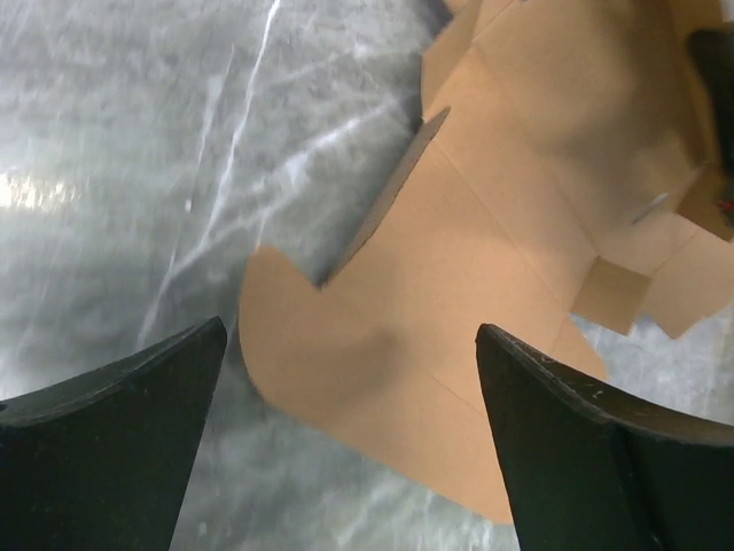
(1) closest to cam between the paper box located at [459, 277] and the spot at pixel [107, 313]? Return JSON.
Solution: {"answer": "spot at pixel [107, 313]"}
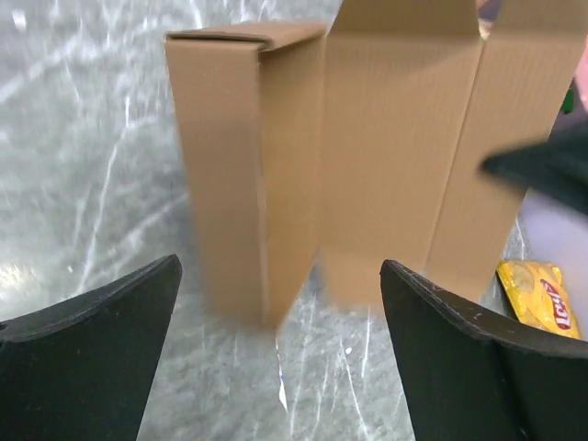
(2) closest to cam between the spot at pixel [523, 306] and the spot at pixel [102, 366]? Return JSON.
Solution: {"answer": "spot at pixel [102, 366]"}
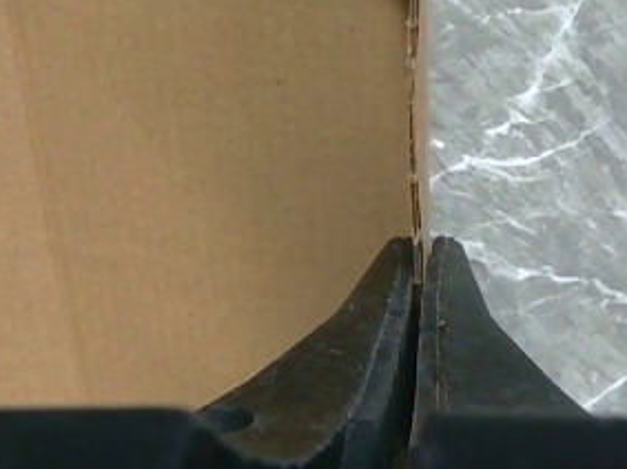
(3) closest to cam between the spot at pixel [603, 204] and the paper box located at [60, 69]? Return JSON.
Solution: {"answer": "paper box located at [60, 69]"}
